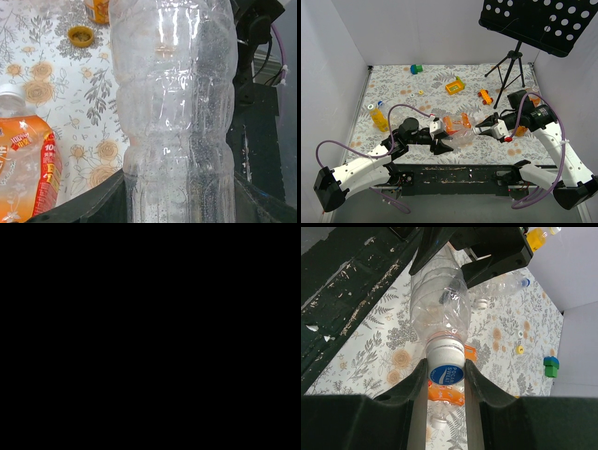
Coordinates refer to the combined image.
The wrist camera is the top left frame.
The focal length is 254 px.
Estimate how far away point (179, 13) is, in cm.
10.0
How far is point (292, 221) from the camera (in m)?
0.072
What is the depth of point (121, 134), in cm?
36.0
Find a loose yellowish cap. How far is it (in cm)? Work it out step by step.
Position in the image: (80, 35)
Endpoints: (68, 36), (93, 36)
Size in pixels = 93 - 68 = 25 px
Real size: about 4.0 cm
Depth = focal length * real size / size in pixels = 254 * 4.0 / 25 = 40.6 cm
